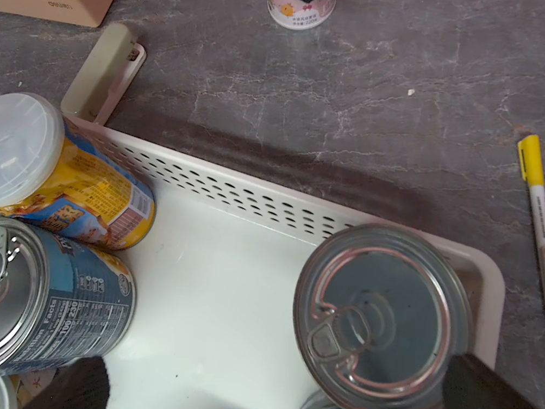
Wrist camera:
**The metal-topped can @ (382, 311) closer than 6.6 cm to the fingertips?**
Nope.

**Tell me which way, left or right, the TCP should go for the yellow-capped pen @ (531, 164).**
right

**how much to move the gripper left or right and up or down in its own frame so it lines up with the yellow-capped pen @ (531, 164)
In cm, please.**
21.2 to the right, 4.1 down

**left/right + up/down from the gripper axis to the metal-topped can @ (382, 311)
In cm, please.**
5.6 to the right, 5.3 down

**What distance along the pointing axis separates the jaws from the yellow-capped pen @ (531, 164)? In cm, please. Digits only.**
20.9

